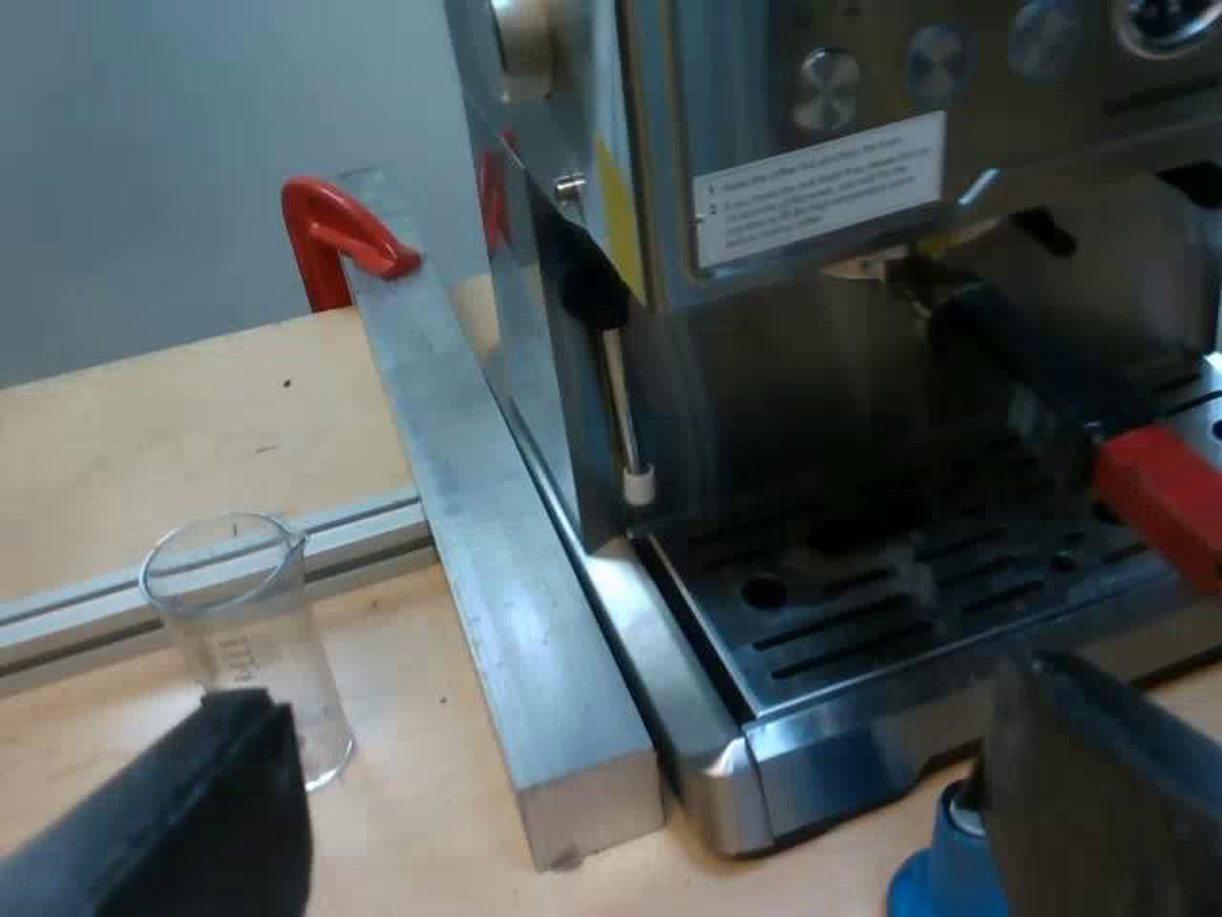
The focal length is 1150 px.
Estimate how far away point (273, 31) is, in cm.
97.3
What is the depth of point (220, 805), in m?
0.088
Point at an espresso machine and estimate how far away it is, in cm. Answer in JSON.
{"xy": [841, 172], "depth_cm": 29.8}
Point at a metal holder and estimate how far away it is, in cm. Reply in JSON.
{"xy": [913, 279], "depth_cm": 34.9}
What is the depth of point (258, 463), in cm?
66.0
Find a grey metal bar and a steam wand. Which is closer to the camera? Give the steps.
Grey metal bar: at (506, 574), depth ≈ 48.9 cm
Steam wand: at (621, 383), depth ≈ 44.0 cm
Comparison: 44.0 < 48.9
Answer: steam wand
